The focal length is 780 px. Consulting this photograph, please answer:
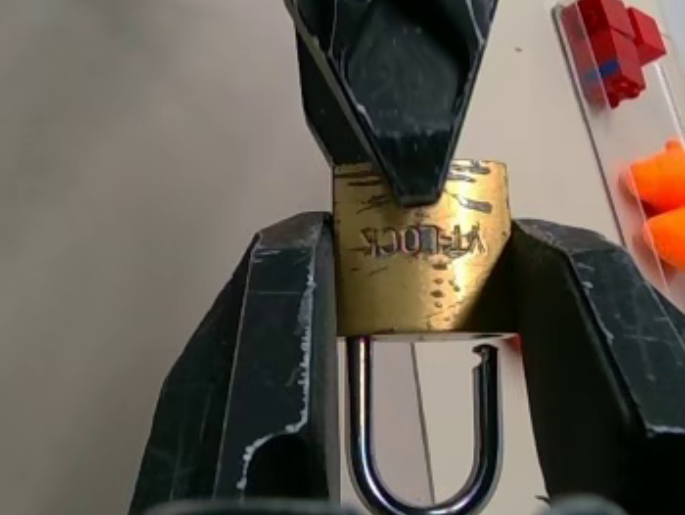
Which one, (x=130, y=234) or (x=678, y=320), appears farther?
(x=130, y=234)

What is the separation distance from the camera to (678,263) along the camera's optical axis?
0.459 meters

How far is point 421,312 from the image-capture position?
9.9cm

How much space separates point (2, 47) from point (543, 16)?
0.361 meters

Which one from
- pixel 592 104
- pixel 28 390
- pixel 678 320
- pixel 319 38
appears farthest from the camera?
pixel 592 104

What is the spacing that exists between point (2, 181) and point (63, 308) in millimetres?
39

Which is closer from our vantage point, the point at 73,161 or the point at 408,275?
the point at 408,275

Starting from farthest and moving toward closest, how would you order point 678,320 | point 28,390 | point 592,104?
point 592,104, point 28,390, point 678,320

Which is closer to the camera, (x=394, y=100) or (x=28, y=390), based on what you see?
(x=394, y=100)

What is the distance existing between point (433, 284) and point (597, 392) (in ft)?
0.109

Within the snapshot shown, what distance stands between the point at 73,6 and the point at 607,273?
219 millimetres

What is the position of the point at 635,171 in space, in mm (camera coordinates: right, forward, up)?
(185, 479, 55)

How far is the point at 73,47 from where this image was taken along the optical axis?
24.3 centimetres

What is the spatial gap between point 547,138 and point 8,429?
0.334 m

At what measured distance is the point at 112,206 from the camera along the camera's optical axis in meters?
0.236

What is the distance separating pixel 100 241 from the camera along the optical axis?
230 mm

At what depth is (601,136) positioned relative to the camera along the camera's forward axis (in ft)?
1.585

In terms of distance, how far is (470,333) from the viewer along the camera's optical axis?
0.100 m

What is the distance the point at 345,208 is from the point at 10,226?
143 millimetres

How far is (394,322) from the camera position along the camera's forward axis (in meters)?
0.099

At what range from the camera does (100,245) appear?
0.753 feet

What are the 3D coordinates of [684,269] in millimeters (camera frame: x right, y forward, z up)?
(206, 462, -7)

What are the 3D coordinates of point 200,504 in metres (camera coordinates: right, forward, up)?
(-0.012, 0.067, -0.021)
